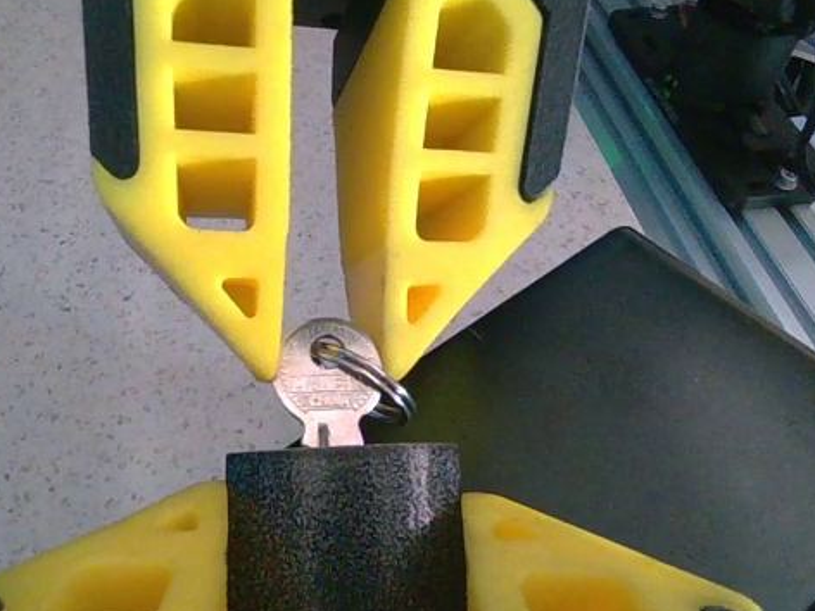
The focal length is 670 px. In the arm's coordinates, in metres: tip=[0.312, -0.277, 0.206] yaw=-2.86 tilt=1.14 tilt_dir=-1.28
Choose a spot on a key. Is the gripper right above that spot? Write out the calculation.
Key: pixel (328, 380)
Spot straight below the gripper: (347, 534)
Error right in the image ~ -0.003 m
Error up in the image ~ 0.020 m
Image right, in the arm's axes = (cos(yaw), sin(yaw)) = (cos(-2.86), sin(-2.86)) = (-0.961, -0.278)
Image up, in the arm's axes = (-sin(yaw), cos(yaw)) = (0.278, -0.961)
Move = error right * image right + error up * image up = -0.003 * (-0.961, -0.278) + 0.020 * (0.278, -0.961) = (0.008, -0.018) m
Target = tip + move = (0.312, -0.277) + (0.008, -0.018) = (0.320, -0.295) m
Length of the move = sqrt(0.008**2 + (-0.018)**2) = 0.01970 m
Lined up (within 0.02 m)? 0.01970 < 0.02, so yes
